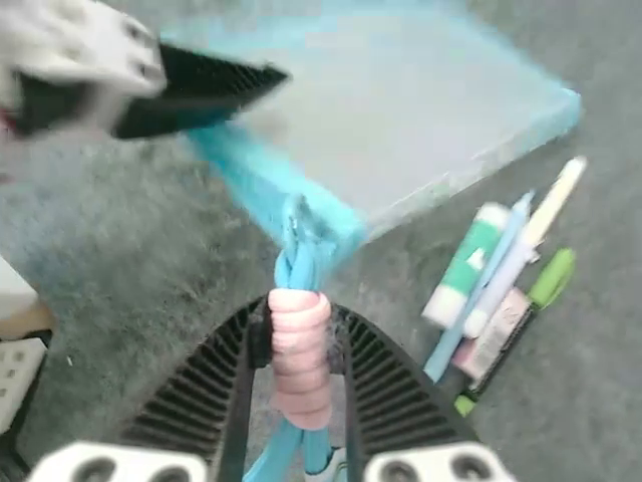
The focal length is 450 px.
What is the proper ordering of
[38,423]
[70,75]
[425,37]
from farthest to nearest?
[425,37] → [38,423] → [70,75]

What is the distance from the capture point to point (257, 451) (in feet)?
0.877

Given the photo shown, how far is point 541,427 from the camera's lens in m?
0.290

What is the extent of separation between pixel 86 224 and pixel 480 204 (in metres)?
0.248

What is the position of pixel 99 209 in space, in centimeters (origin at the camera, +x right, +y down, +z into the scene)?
(-13.8, -1.9, 27.2)

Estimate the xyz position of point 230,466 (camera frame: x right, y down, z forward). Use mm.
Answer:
(-18, 41, 83)

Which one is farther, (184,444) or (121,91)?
(121,91)

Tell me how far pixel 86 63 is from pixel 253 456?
230 mm

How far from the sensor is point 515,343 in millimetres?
285

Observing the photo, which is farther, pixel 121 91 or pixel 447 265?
pixel 447 265

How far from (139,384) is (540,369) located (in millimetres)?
249

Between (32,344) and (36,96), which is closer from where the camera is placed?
(36,96)

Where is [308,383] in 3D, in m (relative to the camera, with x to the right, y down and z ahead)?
(-0.006, 0.040, 0.128)

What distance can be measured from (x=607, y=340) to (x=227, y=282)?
253mm

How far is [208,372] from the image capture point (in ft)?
0.327

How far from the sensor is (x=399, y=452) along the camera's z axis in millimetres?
79

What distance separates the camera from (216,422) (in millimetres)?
86

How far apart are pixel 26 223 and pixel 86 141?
6.0 cm

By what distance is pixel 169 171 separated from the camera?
279 mm

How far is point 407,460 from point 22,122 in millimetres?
118

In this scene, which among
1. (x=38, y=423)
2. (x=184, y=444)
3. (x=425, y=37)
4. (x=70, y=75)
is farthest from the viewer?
(x=425, y=37)

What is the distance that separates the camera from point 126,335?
0.266 meters

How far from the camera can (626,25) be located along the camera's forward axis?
33.7 cm
